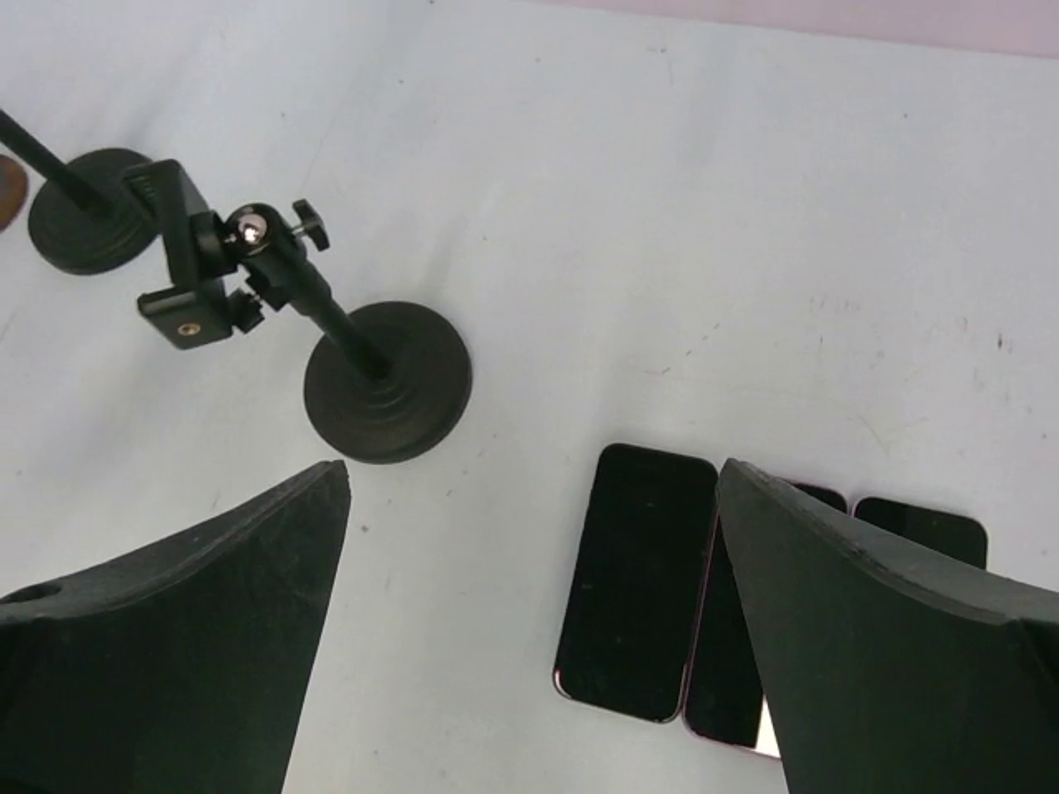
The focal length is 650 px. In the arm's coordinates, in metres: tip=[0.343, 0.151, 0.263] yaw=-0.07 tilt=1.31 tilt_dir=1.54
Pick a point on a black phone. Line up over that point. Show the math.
Black phone: pixel (649, 521)
Where the gripper would land: (591, 600)
Error right in the picture ~ 0.035 m
Error up in the picture ~ 0.044 m
Picture right, in the arm's axes = (cos(yaw), sin(yaw)) = (cos(-0.07), sin(-0.07)) = (0.998, -0.070)
Picture up, in the arm's axes = (-sin(yaw), cos(yaw)) = (0.070, 0.998)
Move = error right * picture right + error up * picture up = 0.035 * (0.998, -0.070) + 0.044 * (0.070, 0.998) = (0.038, 0.041) m
Goal = tip + move = (0.343, 0.151) + (0.038, 0.041) = (0.381, 0.192) m
Length of the move = sqrt(0.038**2 + 0.041**2) = 0.056 m
Lined up to begin with (within 0.02 m)? 0.056 >= 0.02, so no
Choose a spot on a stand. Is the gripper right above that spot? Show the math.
Stand: pixel (388, 373)
Where the gripper would land: (591, 600)
Error right in the picture ~ -0.123 m
Error up in the picture ~ 0.139 m
Picture right, in the arm's axes = (cos(yaw), sin(yaw)) = (cos(-0.07), sin(-0.07)) = (0.998, -0.070)
Picture up, in the arm's axes = (-sin(yaw), cos(yaw)) = (0.070, 0.998)
Move = error right * picture right + error up * picture up = -0.123 * (0.998, -0.070) + 0.139 * (0.070, 0.998) = (-0.113, 0.147) m
Goal = tip + move = (0.343, 0.151) + (-0.113, 0.147) = (0.230, 0.298) m
Length of the move = sqrt((-0.113)**2 + 0.147**2) = 0.185 m
Lined up (within 0.02 m)? 0.185 >= 0.02, so no
